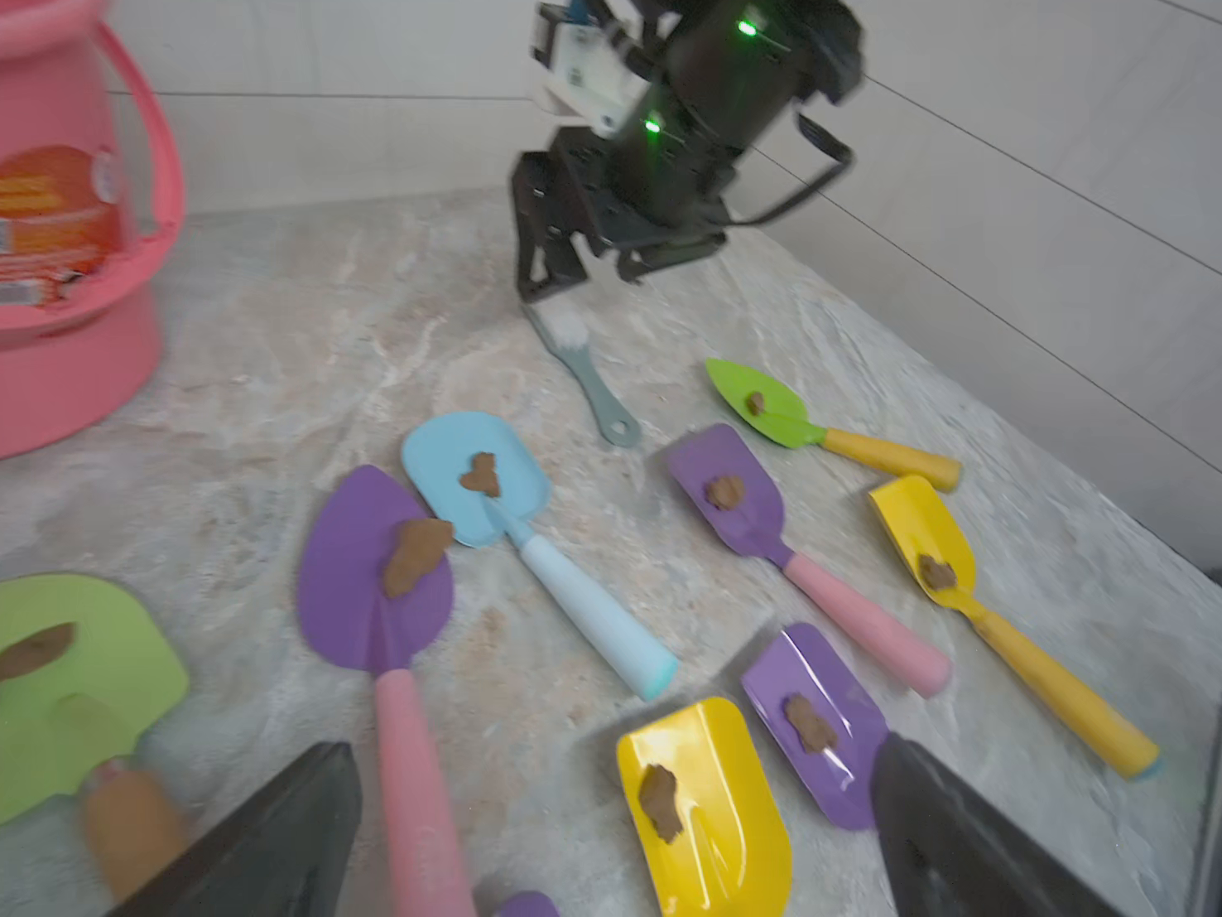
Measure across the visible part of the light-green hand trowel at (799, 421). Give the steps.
Actual size ≈ 19.2 cm
Endpoints: (713, 382), (950, 490)
Size in the image = √((950 - 713)² + (490 - 382)²) = 260 px
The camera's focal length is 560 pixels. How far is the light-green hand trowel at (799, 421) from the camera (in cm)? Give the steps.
Distance from the camera = focal length · actual size / size in the image = 560 · 19.2 / 260 = 41.4 cm
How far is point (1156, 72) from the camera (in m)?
0.47
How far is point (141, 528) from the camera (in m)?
0.27
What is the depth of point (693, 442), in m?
0.38
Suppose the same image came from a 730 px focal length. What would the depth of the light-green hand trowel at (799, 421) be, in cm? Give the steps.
Distance from the camera = focal length · actual size / size in the image = 730 · 19.2 / 260 = 53.9 cm
